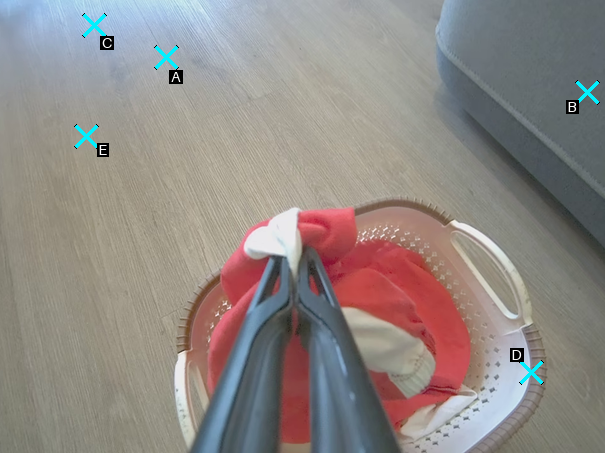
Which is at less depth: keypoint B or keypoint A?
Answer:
Keypoint B
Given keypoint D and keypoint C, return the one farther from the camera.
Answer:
Keypoint C
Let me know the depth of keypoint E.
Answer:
0.569 metres
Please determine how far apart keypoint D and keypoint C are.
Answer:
1.018 metres
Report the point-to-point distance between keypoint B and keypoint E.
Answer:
0.763 metres
